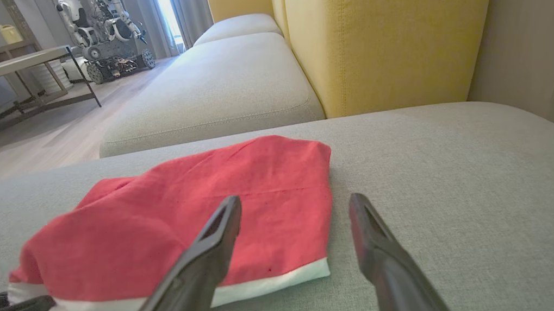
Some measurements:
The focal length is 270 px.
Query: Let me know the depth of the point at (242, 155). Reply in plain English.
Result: From the look of it, the point at (242, 155) is 25.3 cm from the camera.
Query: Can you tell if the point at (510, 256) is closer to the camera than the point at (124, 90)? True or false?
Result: true
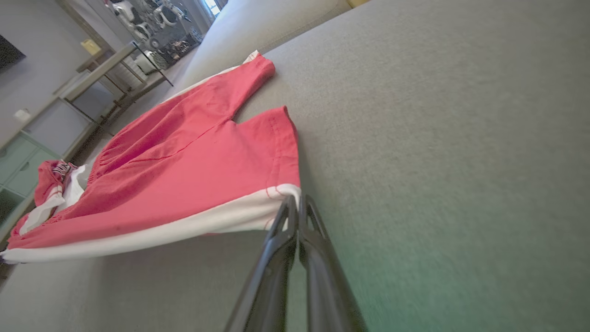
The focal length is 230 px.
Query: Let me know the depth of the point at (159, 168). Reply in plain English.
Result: From the look of it, the point at (159, 168) is 26.9 cm from the camera.
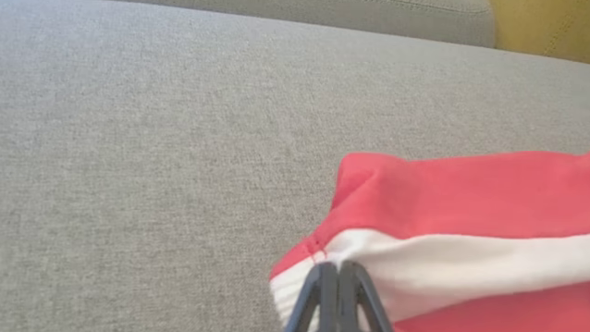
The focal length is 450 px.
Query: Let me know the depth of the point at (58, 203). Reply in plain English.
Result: From the look of it, the point at (58, 203) is 18.1 cm from the camera.
